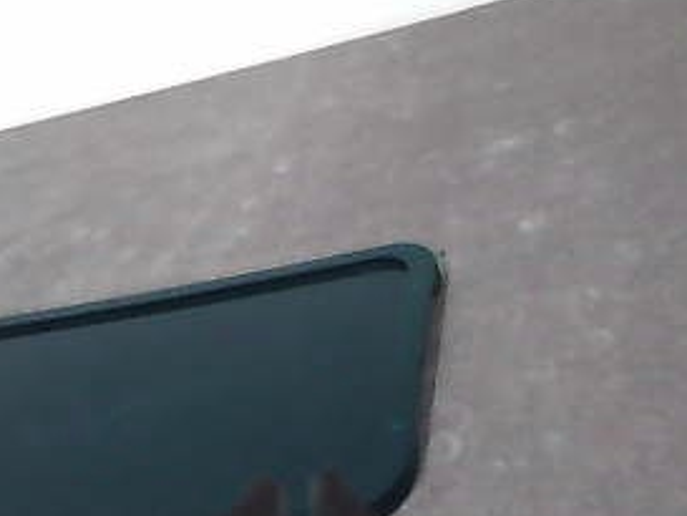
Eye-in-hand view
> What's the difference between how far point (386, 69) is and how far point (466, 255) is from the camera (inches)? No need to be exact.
8 inches
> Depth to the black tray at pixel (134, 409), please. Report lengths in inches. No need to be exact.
18 inches
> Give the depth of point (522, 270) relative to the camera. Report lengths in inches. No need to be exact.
18 inches
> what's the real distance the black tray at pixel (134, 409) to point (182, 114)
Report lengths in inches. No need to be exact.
12 inches
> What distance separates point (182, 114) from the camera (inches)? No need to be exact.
29 inches
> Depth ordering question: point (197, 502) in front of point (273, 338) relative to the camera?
yep
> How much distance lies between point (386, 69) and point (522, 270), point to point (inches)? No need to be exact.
10 inches
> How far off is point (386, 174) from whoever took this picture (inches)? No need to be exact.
22 inches
